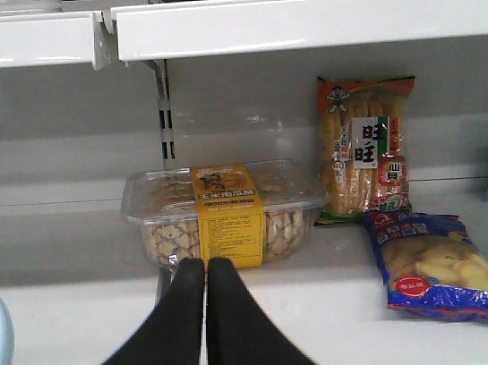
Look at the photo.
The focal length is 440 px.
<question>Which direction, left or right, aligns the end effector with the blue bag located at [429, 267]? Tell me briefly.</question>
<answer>Right, no doubt.</answer>
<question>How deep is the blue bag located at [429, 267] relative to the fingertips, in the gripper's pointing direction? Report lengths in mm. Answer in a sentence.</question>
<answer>The blue bag located at [429, 267] is 277 mm ahead.</answer>
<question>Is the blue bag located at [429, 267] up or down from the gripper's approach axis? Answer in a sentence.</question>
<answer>In the tool frame, the vertical direction toward the blue bag located at [429, 267] is down.</answer>
